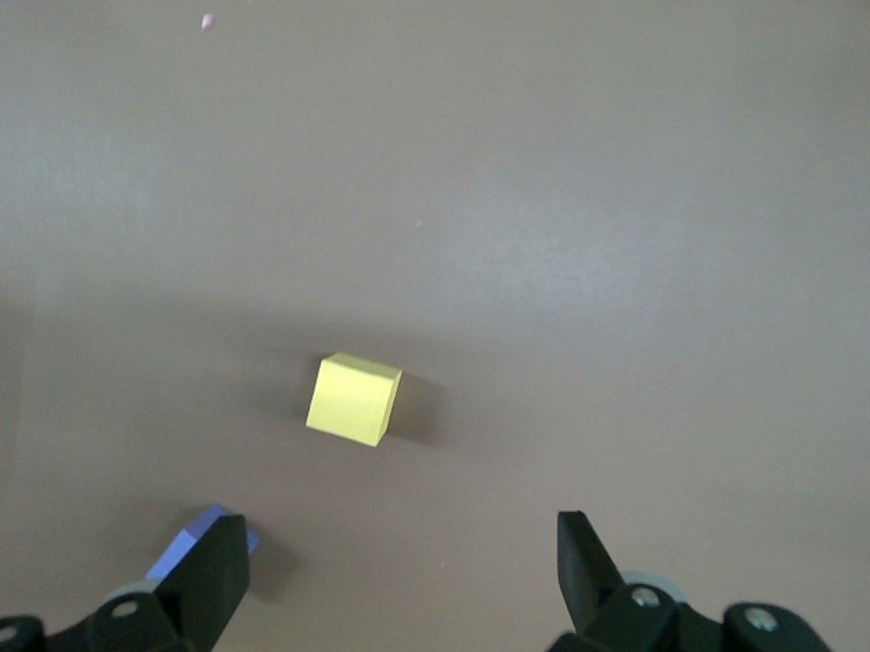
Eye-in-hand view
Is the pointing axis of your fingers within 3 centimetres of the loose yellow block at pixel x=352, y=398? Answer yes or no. No
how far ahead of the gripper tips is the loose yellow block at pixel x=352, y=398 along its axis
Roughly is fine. Roughly 28 centimetres
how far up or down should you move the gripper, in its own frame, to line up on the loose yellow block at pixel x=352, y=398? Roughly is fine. Down: 3 centimetres
